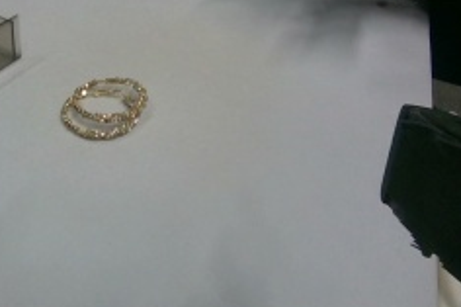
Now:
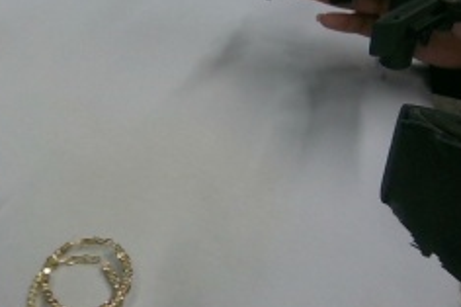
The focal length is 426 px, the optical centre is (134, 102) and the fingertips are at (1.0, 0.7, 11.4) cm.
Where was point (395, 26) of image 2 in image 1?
out of view
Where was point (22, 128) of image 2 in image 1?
[58, 18]
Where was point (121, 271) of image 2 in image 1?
[138, 97]
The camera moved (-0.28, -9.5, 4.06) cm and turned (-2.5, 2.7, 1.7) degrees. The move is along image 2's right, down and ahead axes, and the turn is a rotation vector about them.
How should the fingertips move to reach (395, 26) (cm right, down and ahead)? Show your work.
In image 1: out of view, so can't triangulate
Depth by eye ≈ 22.8 cm
Right of the camera = (x − centre x) × depth / focal length = (395 − 134) × 22.8 / 426 = 14.0 cm
Down from the camera = (y − centre y) × depth / focal length = (26 − 102) × 22.8 / 426 = -4.1 cm
From the fingertips = (right, down, depth) − fingertips = (14.0, -4.1, 22.8) − (1.0, 0.7, 11.4) = (13.0, -4.8, 11.4) cm
Between the fingers? no
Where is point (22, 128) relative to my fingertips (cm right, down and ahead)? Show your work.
In image 1: (58, 18)
Lens distortion: small
With the camera's turn undone = (58, 18) rotated by (2.5, -2.7, -1.7) degrees = (33, 0)
Shift in y = 0 − 128 = -128 px
Pixels from centre = 0 − 102 = -102 px
Depth = (focal length × move down − pixels from centre × move ahead) / shift = (426 × (-9.5) − (-102) × 4.06) / (-128) = (-4047 − (-414.12)) / (-128) = -3632.88 / (-128) = 28.4 cm
Right of the camera = (x − centre x) × depth / focal length = (22 − 134) × 28.4 / 426 = -7.5 cm
Down from the camera = (y − centre y) × depth / focal length = (128 − 102) × 28.4 / 426 = 1.7 cm
From the fingertips = (right, down, depth) − fingertips = (-7.5, 1.7, 28.4) − (1.0, 0.7, 11.4) = (-8.5, 1.0, 17.0) cm
Between the fingers? no
